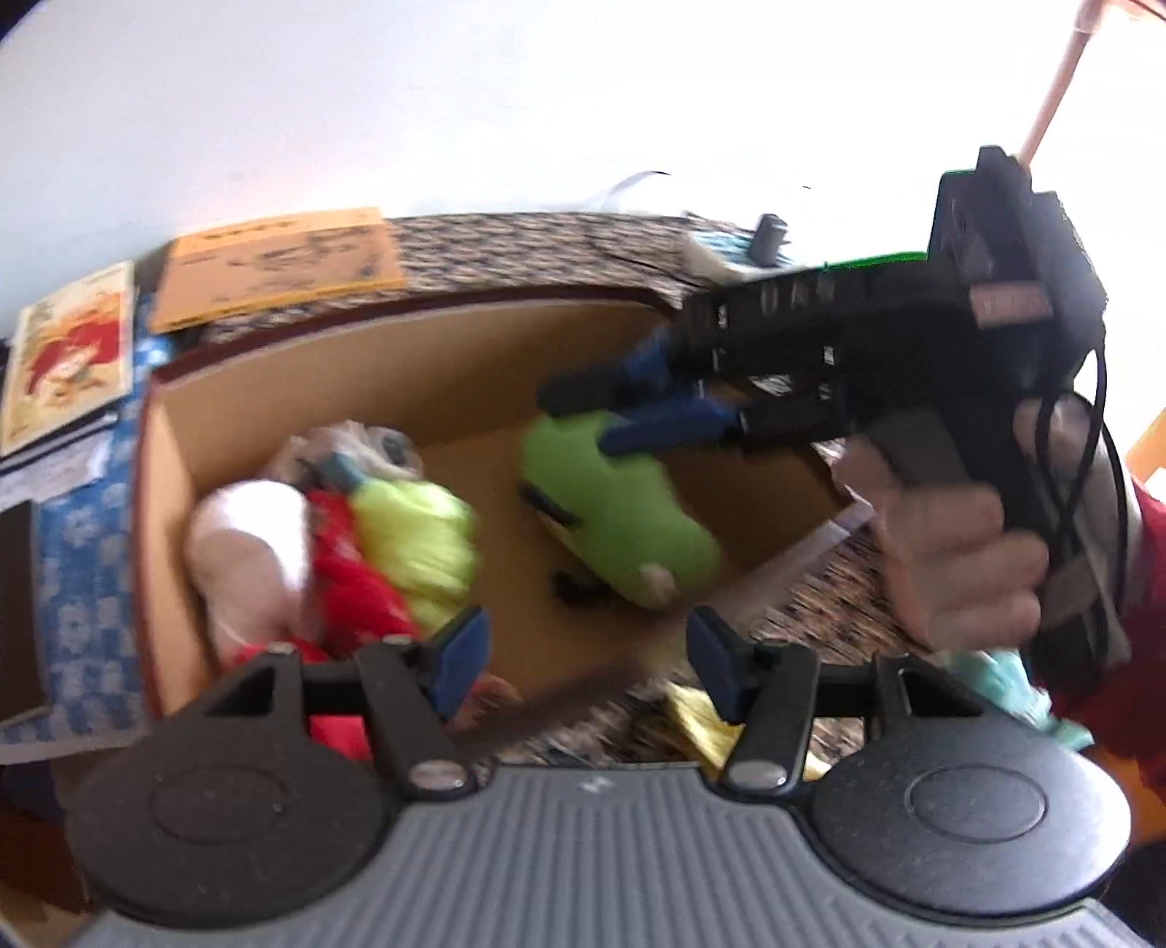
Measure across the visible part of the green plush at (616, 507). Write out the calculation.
Physical size ≈ 7.0 cm
Edge pixels: (570, 549), (663, 466)
Size in pixels = √((663 - 570)² + (549 - 466)²) = 125 px
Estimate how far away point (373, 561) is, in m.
0.241
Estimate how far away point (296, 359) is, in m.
0.250
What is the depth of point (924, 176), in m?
0.927
